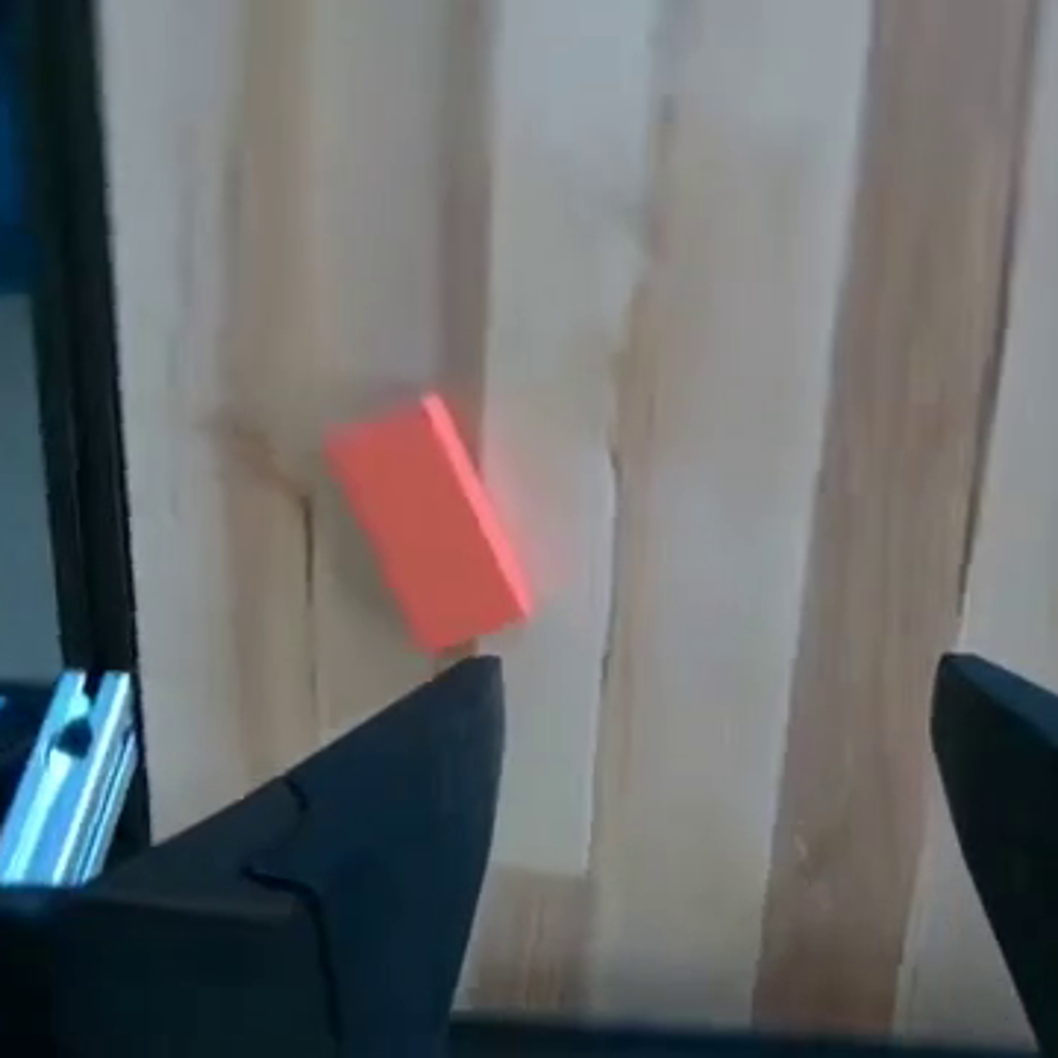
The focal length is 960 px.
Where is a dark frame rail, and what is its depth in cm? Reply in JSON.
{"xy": [74, 442], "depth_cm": 24.8}
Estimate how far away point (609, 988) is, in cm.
29.3
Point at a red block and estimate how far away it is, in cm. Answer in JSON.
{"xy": [430, 527], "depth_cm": 23.9}
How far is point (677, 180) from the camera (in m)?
0.233
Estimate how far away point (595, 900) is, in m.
0.285
